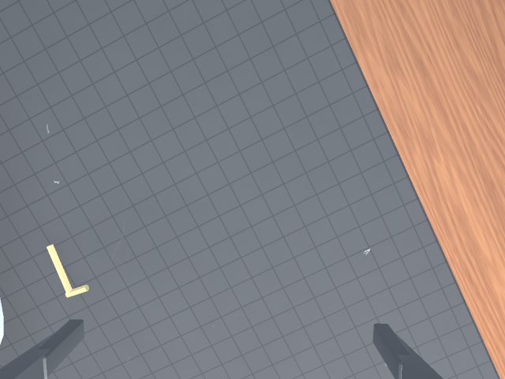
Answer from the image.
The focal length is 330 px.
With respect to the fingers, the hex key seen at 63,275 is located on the left.
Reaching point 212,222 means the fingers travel 1.7 centimeters to the left, 1.8 centimeters up and 9.2 centimeters forward.
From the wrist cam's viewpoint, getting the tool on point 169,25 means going up.
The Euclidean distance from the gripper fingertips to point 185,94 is 13.4 centimeters.
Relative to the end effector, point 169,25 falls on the left.
